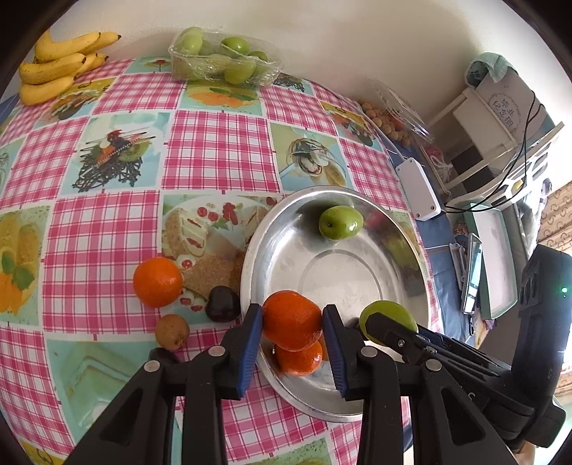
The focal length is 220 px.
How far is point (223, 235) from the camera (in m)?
0.188
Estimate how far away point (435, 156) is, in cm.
50.8
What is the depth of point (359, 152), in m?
0.335
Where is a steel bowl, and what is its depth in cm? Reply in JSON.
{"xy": [282, 247], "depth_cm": 20.6}
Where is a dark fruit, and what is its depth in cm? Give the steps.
Position in the image: (222, 304)
Edge pixels: (222, 285), (222, 323)
Size in the image = 323 - 285 = 38 px
True size ≈ 2.8 cm
Distance = focal length * true size / size in the image = 220 * 2.8 / 38 = 16.2 cm
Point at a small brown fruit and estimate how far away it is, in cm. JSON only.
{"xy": [171, 332], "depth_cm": 12.5}
